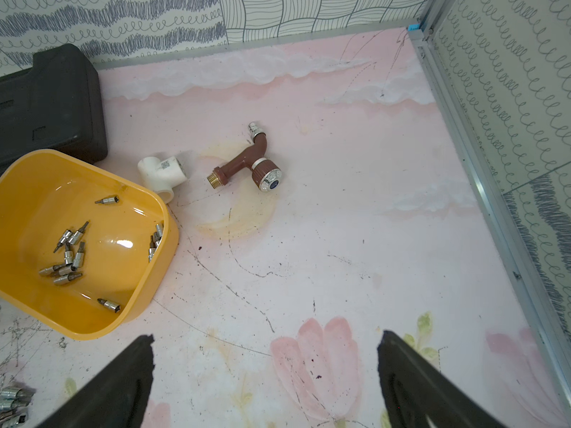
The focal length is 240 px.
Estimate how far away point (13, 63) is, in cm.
45.6
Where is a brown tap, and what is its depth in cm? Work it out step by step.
Location: (267, 174)
Endpoints: (236, 156), (275, 187)
Size in the image = √((275 - 236)² + (187 - 156)²) = 50 px
True size ≈ 7.2 cm
Depth = focal length × true size / size in the image = 240 × 7.2 / 50 = 34.6 cm
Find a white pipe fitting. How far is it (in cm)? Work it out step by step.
Location: (162, 174)
Endpoints: (143, 158), (176, 185)
Size in the image = √((176 - 143)² + (185 - 158)²) = 43 px
True size ≈ 5.9 cm
Depth = focal length × true size / size in the image = 240 × 5.9 / 43 = 32.9 cm
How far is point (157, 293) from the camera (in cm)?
31.7
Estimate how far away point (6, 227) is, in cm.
32.6
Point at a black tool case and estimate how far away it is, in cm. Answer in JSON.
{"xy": [24, 112], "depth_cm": 34.4}
